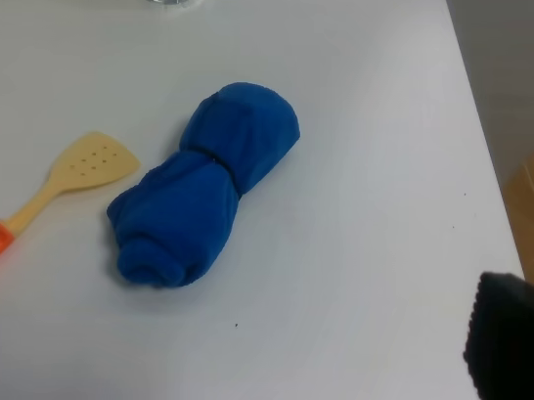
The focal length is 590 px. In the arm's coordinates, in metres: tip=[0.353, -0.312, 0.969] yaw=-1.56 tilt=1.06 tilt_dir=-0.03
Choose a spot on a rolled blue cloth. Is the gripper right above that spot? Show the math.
Rolled blue cloth: at (201, 187)
Going straight down, the gripper lands: below the image
Offset right in the image ≈ -0.003 m
Offset up in the image ≈ 0.168 m
Image right, in the arm's axes = (cos(yaw), sin(yaw)) = (cos(-1.56), sin(-1.56)) = (0.011, -1.000)
Image up, in the arm's axes = (-sin(yaw), cos(yaw)) = (1.000, 0.011)
Move = offset right × image right + offset up × image up = -0.003 × (0.011, -1.000) + 0.168 × (1.000, 0.011) = (0.168, 0.005) m
Target = tip + move = (0.353, -0.312) + (0.168, 0.005) = (0.521, -0.307) m
Length of the move = √(0.168² + 0.005²) = 0.168 m
Lined up (within 0.02 m)? 0.168 ≥ 0.02, so no
